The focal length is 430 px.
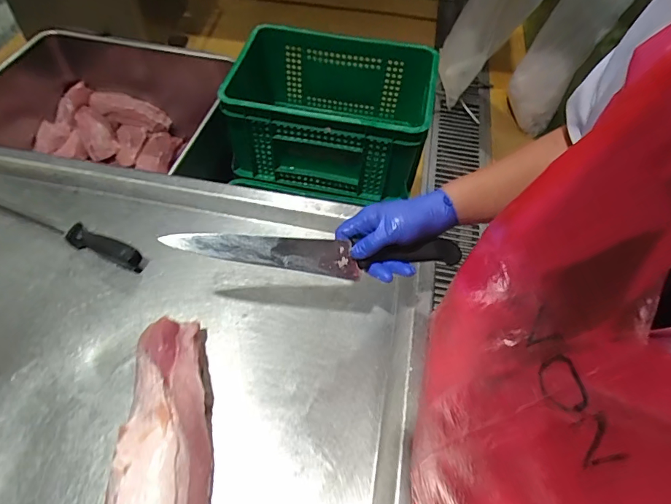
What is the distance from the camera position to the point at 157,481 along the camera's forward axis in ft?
1.474

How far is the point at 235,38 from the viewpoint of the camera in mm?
2621

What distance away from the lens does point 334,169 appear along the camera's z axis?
115.5 cm

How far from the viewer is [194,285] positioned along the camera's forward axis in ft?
2.108

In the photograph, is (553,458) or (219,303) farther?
(219,303)

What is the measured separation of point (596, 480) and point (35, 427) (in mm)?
605

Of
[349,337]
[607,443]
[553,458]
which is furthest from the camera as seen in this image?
[349,337]

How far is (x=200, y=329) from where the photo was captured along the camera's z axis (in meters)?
0.597

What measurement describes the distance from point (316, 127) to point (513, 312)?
836mm

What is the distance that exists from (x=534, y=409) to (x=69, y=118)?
1491 millimetres

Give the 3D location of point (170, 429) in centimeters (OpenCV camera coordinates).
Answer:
(-18.8, 20.1, 47.8)

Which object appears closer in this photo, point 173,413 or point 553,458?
point 553,458

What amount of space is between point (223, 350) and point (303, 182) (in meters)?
0.701

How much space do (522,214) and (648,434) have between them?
164 mm

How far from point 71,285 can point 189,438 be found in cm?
30.5

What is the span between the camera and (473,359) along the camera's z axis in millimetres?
345

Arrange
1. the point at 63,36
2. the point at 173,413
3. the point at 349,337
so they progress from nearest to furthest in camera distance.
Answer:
the point at 173,413 < the point at 349,337 < the point at 63,36

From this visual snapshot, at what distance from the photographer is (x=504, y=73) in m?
2.576

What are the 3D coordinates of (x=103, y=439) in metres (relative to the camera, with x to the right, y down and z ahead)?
(-0.291, 0.234, 0.525)

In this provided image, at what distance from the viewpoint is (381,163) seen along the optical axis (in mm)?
1144

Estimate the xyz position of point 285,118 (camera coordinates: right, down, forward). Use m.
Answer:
(-0.121, -0.319, 1.027)

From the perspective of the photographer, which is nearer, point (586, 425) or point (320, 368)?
point (586, 425)

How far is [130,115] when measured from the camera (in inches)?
54.47
